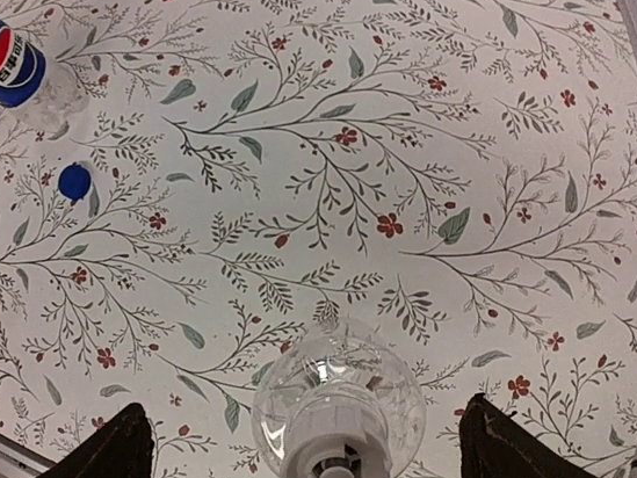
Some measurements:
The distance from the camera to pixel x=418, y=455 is 0.262 metres.
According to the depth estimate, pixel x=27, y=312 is 0.293 metres from the camera.
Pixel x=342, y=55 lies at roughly 0.307 metres from the camera.
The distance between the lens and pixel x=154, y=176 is 0.302 metres.
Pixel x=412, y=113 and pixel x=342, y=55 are 0.077 metres apart.
